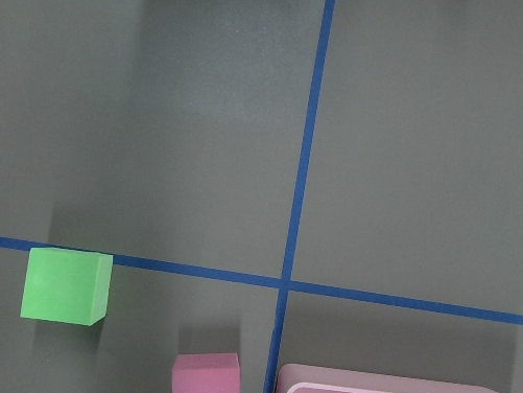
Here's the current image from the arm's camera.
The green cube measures 3 inches across.
